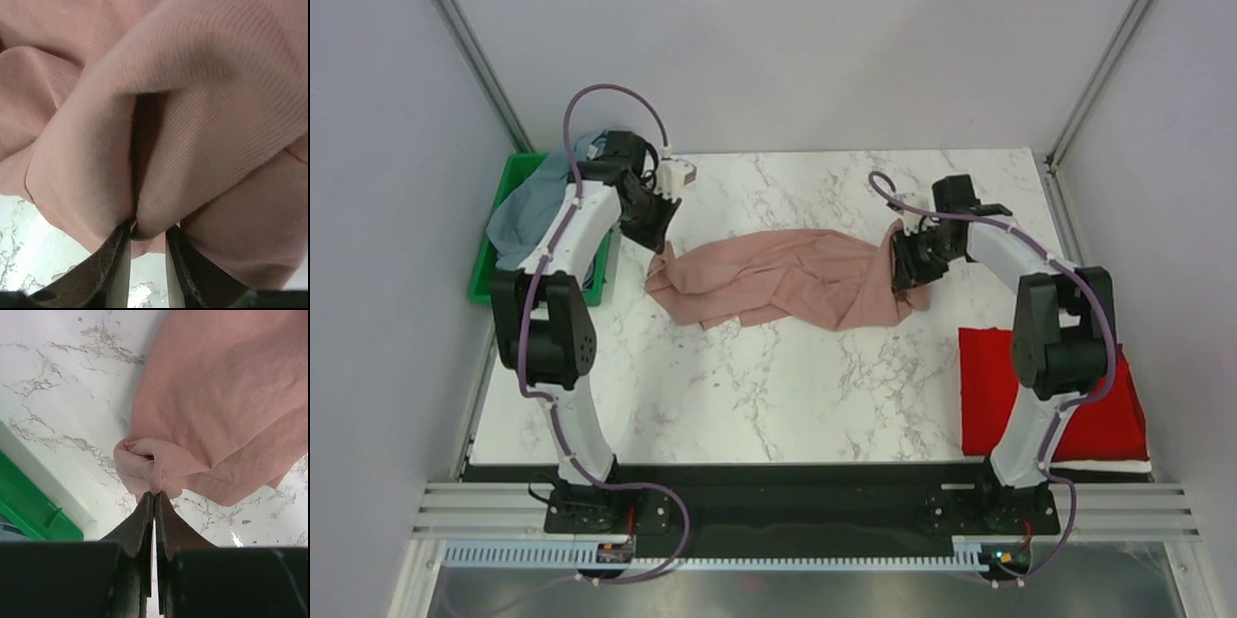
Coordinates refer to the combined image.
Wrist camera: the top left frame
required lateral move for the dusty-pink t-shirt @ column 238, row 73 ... Right
